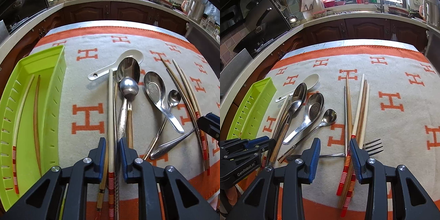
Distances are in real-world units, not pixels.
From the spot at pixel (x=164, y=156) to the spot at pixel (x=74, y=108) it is 154 mm.
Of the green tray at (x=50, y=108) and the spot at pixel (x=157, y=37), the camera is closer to the green tray at (x=50, y=108).
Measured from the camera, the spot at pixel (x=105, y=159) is 121 mm away.
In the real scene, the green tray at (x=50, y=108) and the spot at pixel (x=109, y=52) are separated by 174 mm, point to point.
